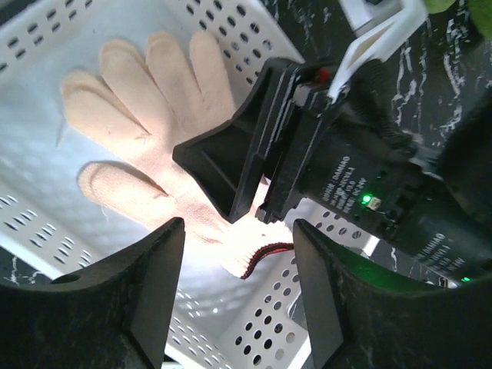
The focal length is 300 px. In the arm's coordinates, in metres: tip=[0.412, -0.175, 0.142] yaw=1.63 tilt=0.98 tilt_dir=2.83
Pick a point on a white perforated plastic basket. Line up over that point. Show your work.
White perforated plastic basket: pixel (231, 322)
Going straight down, the gripper lands at: (180, 212)
Gap right in the picture ≈ 0.057 m
Gap up in the picture ≈ -0.108 m
Picture right, in the arm's axes = (cos(yaw), sin(yaw)) = (cos(1.63), sin(1.63)) = (-0.059, 0.998)
Picture up, in the arm's axes = (-sin(yaw), cos(yaw)) = (-0.998, -0.059)
Move = gap right × picture right + gap up × picture up = 0.057 × (-0.059, 0.998) + (-0.108) × (-0.998, -0.059) = (0.104, 0.063) m
Target = tip + move = (0.412, -0.175) + (0.104, 0.063) = (0.516, -0.112) m
Distance to move = √(0.104² + 0.063²) = 0.122 m
Lined up before moving (within 0.02 m)? 0.122 ≥ 0.02, so no
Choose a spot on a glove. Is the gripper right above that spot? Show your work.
Glove: pixel (152, 104)
Going straight down, the gripper lands at: (180, 212)
Gap right in the picture ≈ -0.020 m
Gap up in the picture ≈ 0.087 m
Picture right, in the arm's axes = (cos(yaw), sin(yaw)) = (cos(1.63), sin(1.63)) = (-0.059, 0.998)
Picture up, in the arm's axes = (-sin(yaw), cos(yaw)) = (-0.998, -0.059)
Move = gap right × picture right + gap up × picture up = -0.020 × (-0.059, 0.998) + 0.087 × (-0.998, -0.059) = (-0.086, -0.025) m
Target = tip + move = (0.412, -0.175) + (-0.086, -0.025) = (0.326, -0.200) m
Distance to move = √((-0.086)² + (-0.025)²) = 0.090 m
Lined up (within 0.02 m)? 0.090 ≥ 0.02, so no
